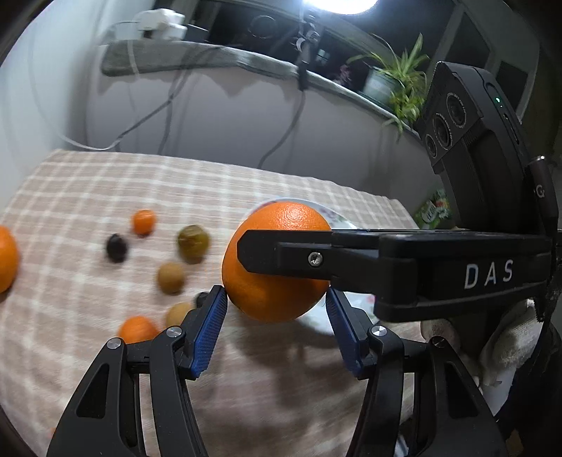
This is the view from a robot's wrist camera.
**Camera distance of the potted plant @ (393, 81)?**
42.4 cm

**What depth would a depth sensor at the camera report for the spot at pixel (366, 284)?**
5.2 cm

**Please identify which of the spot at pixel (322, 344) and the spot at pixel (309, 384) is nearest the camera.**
the spot at pixel (309, 384)

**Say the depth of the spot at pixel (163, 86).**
32.9 cm

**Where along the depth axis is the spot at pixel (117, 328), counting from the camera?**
12.5 cm

